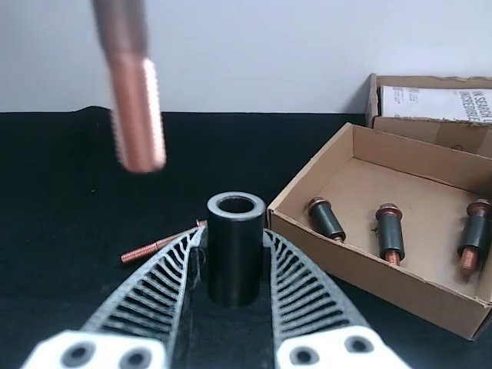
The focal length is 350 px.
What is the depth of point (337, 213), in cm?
31.4
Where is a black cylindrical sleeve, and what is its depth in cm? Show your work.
Location: (236, 257)
Endpoints: (207, 249), (263, 249)
Apparent size = 263 - 207 = 56 px
True size ≈ 1.9 cm
Depth = focal length * true size / apparent size = 350 * 1.9 / 56 = 11.9 cm
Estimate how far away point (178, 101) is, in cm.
49.0
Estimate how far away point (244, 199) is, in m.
0.13
